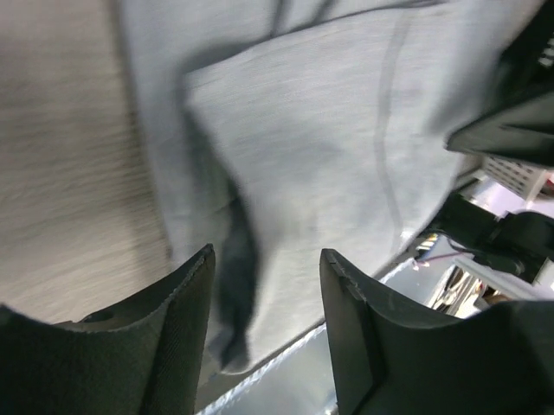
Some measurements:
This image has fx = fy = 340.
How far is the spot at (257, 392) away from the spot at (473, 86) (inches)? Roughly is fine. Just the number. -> 14
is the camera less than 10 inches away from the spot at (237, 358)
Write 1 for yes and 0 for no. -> 1
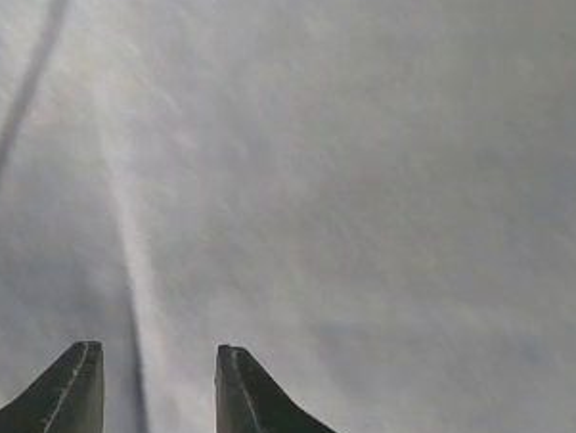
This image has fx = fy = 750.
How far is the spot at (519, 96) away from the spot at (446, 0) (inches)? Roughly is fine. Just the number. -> 1
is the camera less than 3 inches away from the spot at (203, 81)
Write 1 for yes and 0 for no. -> 0
